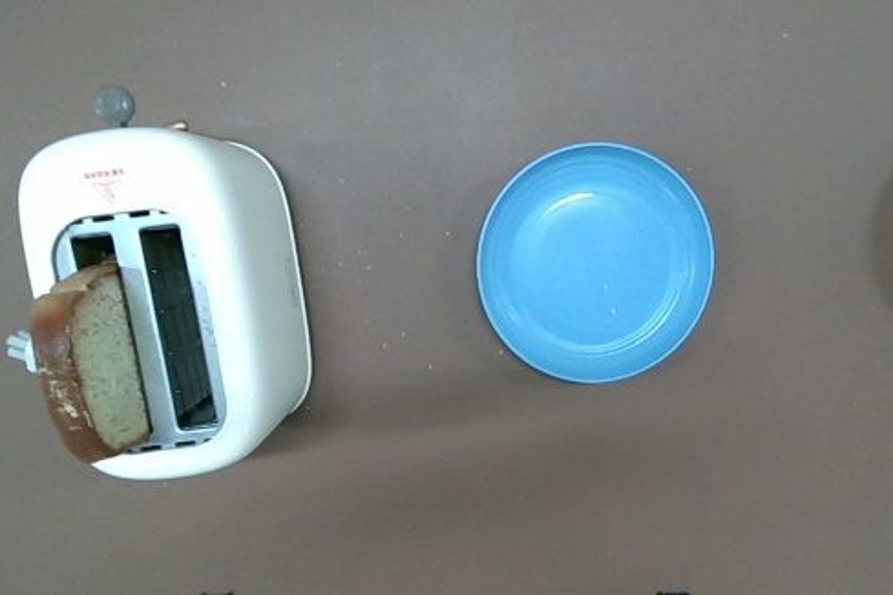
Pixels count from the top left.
| width of the blue plate at x=594, y=269 | 19.9 cm |
| 3D dist the toaster at x=189, y=208 to the slice at x=83, y=342 | 10.1 cm |
| foreground pick, the slice at x=83, y=342 vs the blue plate at x=594, y=269 | The slice |
